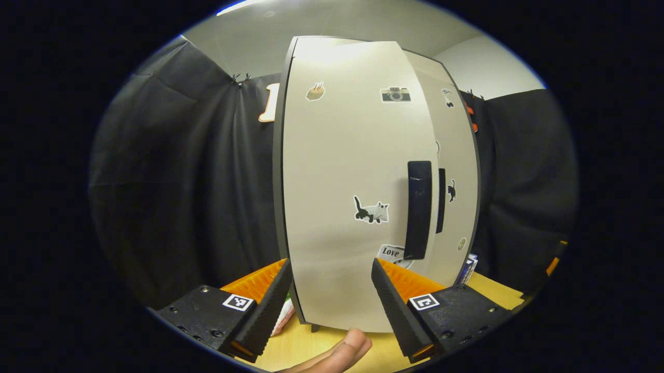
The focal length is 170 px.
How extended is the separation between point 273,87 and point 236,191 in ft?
2.235

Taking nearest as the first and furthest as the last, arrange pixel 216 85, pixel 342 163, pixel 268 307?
pixel 268 307 < pixel 342 163 < pixel 216 85

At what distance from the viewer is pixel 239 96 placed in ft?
2.416

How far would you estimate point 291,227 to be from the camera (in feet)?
0.785

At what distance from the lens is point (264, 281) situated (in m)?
0.097

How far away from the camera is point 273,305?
7.7 centimetres

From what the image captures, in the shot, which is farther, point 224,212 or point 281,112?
point 224,212

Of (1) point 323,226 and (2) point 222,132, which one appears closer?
(1) point 323,226

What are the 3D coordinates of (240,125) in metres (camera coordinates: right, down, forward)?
(-0.488, -0.387, 0.737)

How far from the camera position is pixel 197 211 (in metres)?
0.485

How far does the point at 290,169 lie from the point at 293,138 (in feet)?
0.181

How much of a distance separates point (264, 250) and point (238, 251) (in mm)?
141

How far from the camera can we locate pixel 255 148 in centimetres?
73.5

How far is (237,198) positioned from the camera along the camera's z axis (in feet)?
2.357

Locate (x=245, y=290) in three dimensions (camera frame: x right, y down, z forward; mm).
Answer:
(-57, 78, 80)

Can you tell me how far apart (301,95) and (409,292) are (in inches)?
12.53

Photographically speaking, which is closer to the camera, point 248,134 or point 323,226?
point 323,226

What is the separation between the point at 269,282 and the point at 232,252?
71.7 cm

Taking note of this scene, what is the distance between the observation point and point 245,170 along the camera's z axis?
2.404ft

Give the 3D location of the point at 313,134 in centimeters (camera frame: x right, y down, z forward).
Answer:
(-2.6, -9.1, 23.3)

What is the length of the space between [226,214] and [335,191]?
65.6cm

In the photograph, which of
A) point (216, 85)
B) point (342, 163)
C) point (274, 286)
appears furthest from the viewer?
point (216, 85)

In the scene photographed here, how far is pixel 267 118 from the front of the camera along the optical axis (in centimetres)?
72.4
